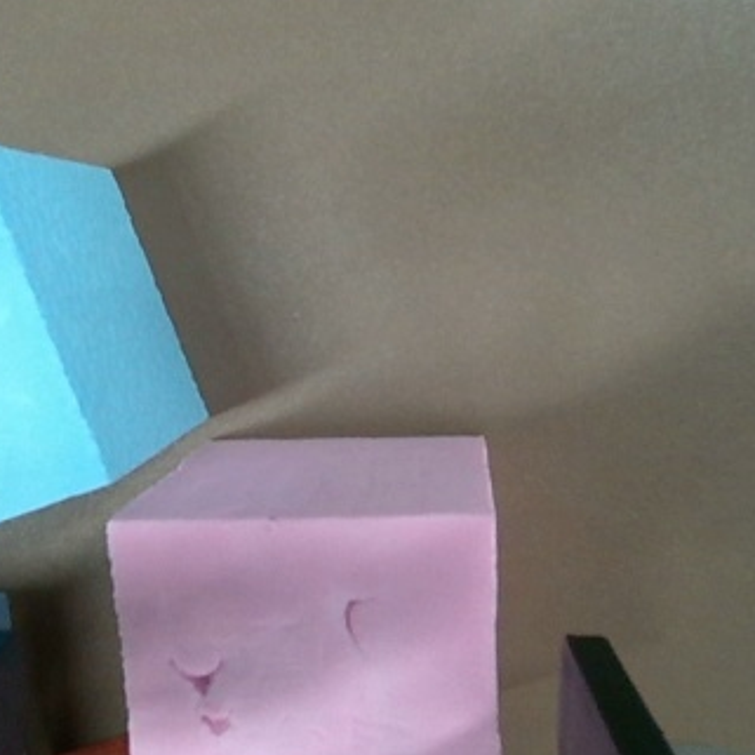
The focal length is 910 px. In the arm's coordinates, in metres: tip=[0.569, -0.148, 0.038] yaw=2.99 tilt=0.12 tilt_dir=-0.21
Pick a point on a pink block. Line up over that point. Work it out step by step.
Pink block: pixel (306, 584)
Where the gripper would land: (291, 686)
Error right in the picture ~ 0.006 m
Error up in the picture ~ 0.025 m
Picture right, in the arm's axes = (cos(yaw), sin(yaw)) = (cos(2.99), sin(2.99)) = (-0.989, 0.151)
Picture up, in the arm's axes = (-sin(yaw), cos(yaw)) = (-0.151, -0.989)
Move = error right * picture right + error up * picture up = 0.006 * (-0.989, 0.151) + 0.025 * (-0.151, -0.989) = (-0.010, -0.024) m
Goal = tip + move = (0.569, -0.148) + (-0.010, -0.024) = (0.559, -0.172) m
Length of the move = sqrt((-0.010)**2 + (-0.024)**2) = 0.026 m
Already lined up (within 0.02 m)? 0.026 >= 0.02, so no
